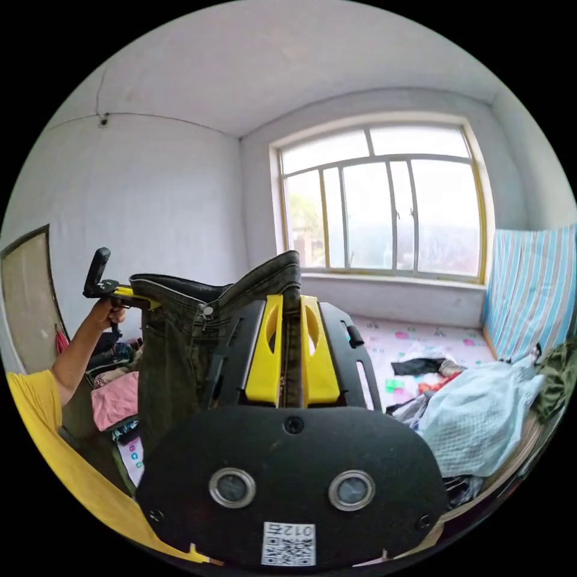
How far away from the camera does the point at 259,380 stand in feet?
0.207

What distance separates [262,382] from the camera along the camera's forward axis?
6.3cm

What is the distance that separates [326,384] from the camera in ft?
0.203

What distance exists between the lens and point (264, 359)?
0.235 feet

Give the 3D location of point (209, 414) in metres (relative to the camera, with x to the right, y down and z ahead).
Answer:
(-0.027, 0.041, 0.045)

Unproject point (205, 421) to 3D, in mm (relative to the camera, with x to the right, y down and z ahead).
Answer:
(-27, 43, 43)

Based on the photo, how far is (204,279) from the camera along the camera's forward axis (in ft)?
6.559

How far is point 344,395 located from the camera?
5.7 centimetres

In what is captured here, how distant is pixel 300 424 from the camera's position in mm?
45

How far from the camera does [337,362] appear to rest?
0.070m

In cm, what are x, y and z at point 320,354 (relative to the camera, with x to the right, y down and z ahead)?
(1.5, 2.8, 7.4)

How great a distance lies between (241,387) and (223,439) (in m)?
0.023

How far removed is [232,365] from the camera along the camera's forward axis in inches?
2.66
